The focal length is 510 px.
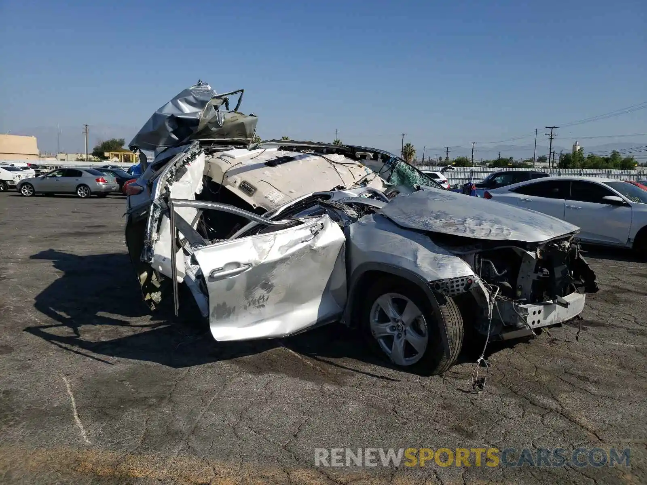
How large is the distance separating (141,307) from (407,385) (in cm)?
351

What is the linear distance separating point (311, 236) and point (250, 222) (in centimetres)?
87

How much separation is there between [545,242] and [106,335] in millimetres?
4162

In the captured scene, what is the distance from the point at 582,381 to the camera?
416cm

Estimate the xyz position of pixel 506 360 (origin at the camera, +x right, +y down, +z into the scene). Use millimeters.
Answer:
(1616, 1042, 4523)

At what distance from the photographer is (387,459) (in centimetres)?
306

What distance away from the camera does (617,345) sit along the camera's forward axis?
4980 millimetres

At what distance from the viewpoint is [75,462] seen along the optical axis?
9.82 feet

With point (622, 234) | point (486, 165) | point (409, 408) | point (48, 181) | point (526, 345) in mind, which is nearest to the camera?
point (409, 408)

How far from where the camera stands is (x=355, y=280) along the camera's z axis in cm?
440

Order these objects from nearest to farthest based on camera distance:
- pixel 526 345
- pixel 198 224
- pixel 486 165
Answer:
1. pixel 526 345
2. pixel 198 224
3. pixel 486 165

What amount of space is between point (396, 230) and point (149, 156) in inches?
159

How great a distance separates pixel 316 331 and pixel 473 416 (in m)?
2.01

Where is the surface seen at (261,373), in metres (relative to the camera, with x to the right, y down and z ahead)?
(-0.51, 1.08, 4.21)

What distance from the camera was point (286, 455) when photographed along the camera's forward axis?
3070mm

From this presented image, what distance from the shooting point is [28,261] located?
27.6ft

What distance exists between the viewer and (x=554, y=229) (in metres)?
4.33

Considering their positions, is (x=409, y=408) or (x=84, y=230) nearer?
(x=409, y=408)

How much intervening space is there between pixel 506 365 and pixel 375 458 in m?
1.86

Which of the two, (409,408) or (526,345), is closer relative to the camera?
(409,408)

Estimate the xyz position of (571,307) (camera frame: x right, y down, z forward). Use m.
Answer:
(2.10, 0.55, 4.36)

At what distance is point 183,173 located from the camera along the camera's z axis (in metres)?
5.47

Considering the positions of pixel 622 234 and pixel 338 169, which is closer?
pixel 338 169
